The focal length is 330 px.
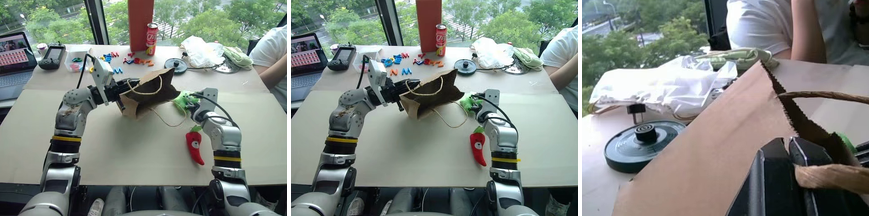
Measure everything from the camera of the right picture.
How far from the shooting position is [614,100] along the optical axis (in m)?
0.614

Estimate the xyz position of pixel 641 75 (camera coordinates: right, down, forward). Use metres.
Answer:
(-0.160, -0.062, 0.660)

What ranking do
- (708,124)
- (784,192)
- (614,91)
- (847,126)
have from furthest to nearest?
(614,91), (847,126), (708,124), (784,192)

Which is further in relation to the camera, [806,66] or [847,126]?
[806,66]

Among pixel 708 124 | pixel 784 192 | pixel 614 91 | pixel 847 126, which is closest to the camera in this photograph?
pixel 784 192

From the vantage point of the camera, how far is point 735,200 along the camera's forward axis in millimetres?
68

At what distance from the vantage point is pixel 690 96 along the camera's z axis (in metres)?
0.576

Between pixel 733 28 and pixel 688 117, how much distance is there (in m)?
0.437

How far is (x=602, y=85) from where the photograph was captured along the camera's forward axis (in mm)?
677

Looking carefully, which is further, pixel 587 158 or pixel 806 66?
pixel 806 66

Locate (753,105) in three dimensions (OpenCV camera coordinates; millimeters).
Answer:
(12, -1, 140)

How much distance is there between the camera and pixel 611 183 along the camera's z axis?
0.430 meters

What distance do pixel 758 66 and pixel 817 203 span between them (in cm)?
11.5

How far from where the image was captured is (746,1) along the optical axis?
930mm

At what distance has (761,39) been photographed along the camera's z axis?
889 millimetres

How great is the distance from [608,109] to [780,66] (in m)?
0.394

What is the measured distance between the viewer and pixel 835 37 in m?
0.962

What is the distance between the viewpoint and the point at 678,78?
616mm

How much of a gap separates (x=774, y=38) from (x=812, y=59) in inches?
4.97

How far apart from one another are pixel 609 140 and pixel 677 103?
124mm

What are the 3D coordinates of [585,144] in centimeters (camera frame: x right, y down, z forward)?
(-21.9, 5.8, 53.9)

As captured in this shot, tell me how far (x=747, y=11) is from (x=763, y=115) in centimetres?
83.2

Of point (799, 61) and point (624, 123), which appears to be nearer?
point (624, 123)
